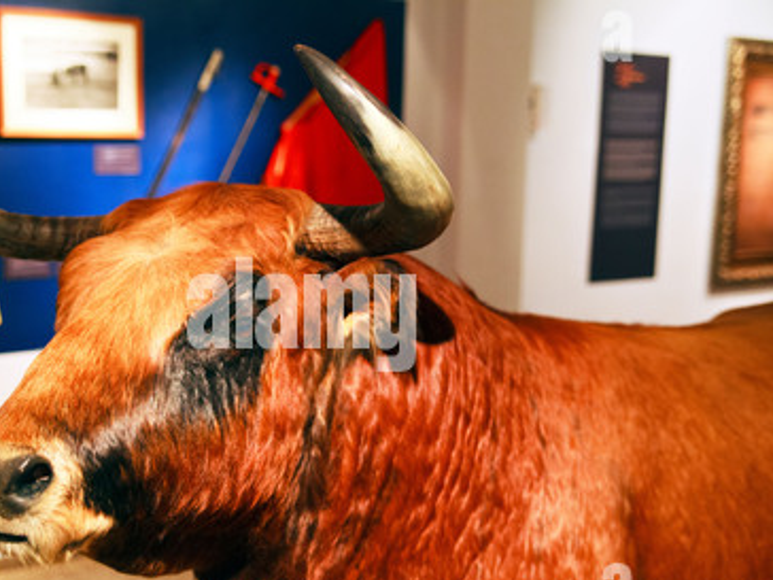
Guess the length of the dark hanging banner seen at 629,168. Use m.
0.888

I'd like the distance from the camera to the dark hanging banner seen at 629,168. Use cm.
464.5

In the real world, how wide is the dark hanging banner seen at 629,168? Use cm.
24.8

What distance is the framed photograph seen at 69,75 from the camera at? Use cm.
397.8

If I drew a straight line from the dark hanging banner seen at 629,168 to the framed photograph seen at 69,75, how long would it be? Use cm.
222.6

